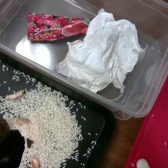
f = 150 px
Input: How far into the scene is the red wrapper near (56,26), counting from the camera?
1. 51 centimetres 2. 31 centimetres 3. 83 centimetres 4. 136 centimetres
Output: 2
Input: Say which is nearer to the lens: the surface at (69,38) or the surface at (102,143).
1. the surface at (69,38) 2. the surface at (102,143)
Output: 2
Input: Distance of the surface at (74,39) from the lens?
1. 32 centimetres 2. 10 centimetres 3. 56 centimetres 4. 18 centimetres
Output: 1
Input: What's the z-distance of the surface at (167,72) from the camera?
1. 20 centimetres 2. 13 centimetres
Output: 1
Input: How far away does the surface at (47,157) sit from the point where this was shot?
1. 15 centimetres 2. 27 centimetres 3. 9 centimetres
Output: 2
